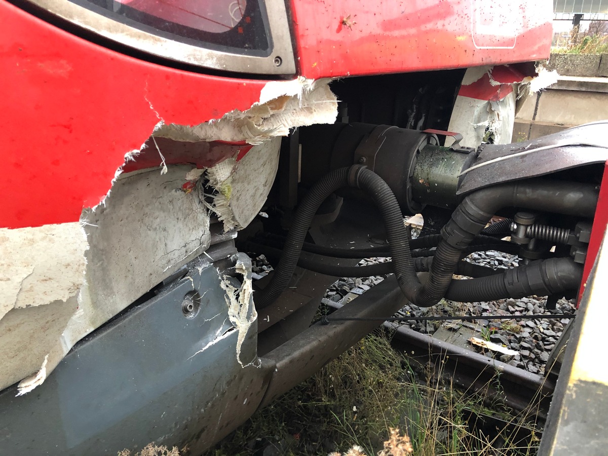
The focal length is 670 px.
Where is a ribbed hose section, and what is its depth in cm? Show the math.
Pixel: (485, 210)
Opposite edges: (410, 300), (593, 185)
Apparent size = √((593 - 410)² + (300 - 185)²) = 216 px
True size ≈ 48.7 cm
Distance from the camera = focal length × true size / apparent size = 670 × 48.7 / 216 = 151.1 cm
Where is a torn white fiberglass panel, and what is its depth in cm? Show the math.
Pixel: (492, 109)
Opposite edges: (446, 142), (545, 70)
Apparent size = √((545 - 446)² + (142 - 70)²) = 122 px
True size ≈ 41.1 cm
Distance from the camera = focal length × true size / apparent size = 670 × 41.1 / 122 = 225.7 cm
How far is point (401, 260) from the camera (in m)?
1.736
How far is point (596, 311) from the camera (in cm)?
112.2
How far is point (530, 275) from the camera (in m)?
1.521
